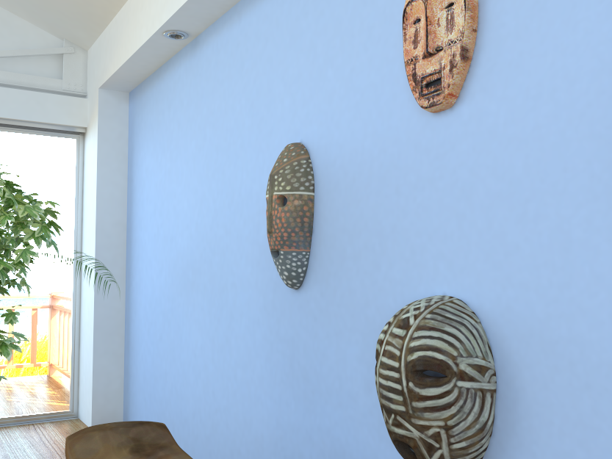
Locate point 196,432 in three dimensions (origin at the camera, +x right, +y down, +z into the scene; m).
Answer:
(-0.53, 0.99, 3.16)

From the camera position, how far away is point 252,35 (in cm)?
278

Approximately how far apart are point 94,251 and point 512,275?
10.8 ft

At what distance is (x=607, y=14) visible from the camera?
52.3 inches

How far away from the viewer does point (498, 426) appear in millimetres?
1536

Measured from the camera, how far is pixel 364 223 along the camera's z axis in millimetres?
2029

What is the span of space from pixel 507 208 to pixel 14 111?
3.72 metres

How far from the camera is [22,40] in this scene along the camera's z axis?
4444 millimetres

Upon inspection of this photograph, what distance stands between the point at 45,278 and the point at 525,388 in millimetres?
3751

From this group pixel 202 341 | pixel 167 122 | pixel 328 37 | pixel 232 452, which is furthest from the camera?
pixel 167 122

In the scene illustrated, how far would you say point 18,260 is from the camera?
7.89 feet

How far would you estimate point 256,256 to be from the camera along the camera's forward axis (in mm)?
2666

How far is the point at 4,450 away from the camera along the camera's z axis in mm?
3665

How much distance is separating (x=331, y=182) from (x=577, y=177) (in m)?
0.96

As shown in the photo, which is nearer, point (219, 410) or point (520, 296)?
point (520, 296)

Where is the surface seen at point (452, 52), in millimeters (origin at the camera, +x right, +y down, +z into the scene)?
(376, -453, 1664)

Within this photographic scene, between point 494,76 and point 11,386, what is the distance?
12.8 ft

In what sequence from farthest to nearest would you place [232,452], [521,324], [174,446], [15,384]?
[15,384] > [232,452] > [174,446] > [521,324]

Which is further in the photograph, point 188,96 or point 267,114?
point 188,96

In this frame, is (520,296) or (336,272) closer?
(520,296)

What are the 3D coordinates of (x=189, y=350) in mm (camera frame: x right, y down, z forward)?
(-582, 608, 3272)

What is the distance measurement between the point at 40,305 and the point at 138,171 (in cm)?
118

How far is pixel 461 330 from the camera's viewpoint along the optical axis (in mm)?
1562
